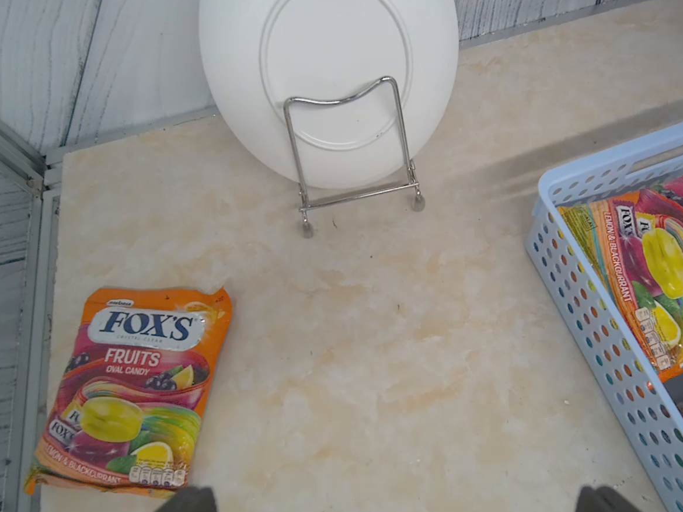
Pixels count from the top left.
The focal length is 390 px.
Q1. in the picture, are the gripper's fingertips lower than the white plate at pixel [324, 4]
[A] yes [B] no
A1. A

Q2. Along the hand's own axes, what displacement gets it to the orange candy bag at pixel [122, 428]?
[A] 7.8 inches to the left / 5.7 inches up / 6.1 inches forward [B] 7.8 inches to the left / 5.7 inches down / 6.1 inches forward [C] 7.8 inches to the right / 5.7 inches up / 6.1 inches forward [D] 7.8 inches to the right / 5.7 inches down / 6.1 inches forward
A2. B

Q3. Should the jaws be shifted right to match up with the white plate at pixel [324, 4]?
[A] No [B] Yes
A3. A

